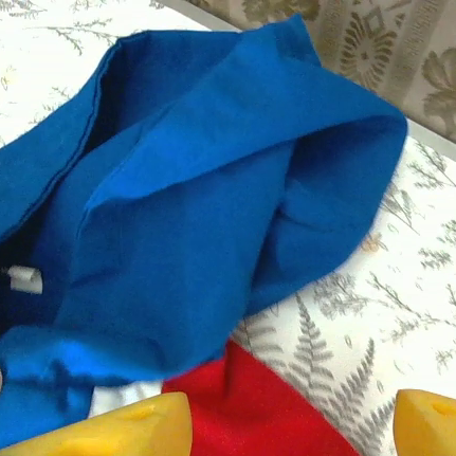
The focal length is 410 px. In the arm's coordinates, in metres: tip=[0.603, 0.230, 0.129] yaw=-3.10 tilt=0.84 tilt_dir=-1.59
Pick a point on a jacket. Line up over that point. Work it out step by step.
Jacket: at (189, 190)
Where the gripper would land: (279, 419)
Gap right in the image ≈ -0.039 m
Gap up in the image ≈ 0.093 m
Image right, in the arm's axes = (cos(yaw), sin(yaw)) = (cos(-3.10), sin(-3.10)) = (-0.999, -0.042)
Image up, in the arm's axes = (-sin(yaw), cos(yaw)) = (0.042, -0.999)
Move = gap right × image right + gap up × image up = -0.039 × (-0.999, -0.042) + 0.093 × (0.042, -0.999) = (0.043, -0.091) m
Target = tip + move = (0.603, 0.230) + (0.043, -0.091) = (0.646, 0.139) m
Length of the move = √(0.043² + (-0.091)²) = 0.101 m
Lined up to begin with (within 0.02 m)? 0.101 ≥ 0.02, so no
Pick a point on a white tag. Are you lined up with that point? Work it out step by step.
White tag: at (22, 279)
Where the gripper would land: (279, 419)
Gap right in the image ≈ -0.113 m
Gap up in the image ≈ 0.059 m
Image right, in the arm's axes = (cos(yaw), sin(yaw)) = (cos(-3.10), sin(-3.10)) = (-0.999, -0.042)
Image up, in the arm's axes = (-sin(yaw), cos(yaw)) = (0.042, -0.999)
Move = gap right × image right + gap up × image up = -0.113 × (-0.999, -0.042) + 0.059 × (0.042, -0.999) = (0.115, -0.054) m
Target = tip + move = (0.603, 0.230) + (0.115, -0.054) = (0.718, 0.176) m
Length of the move = √(0.115² + (-0.054)²) = 0.127 m
Lined up (within 0.02 m)? 0.127 ≥ 0.02, so no
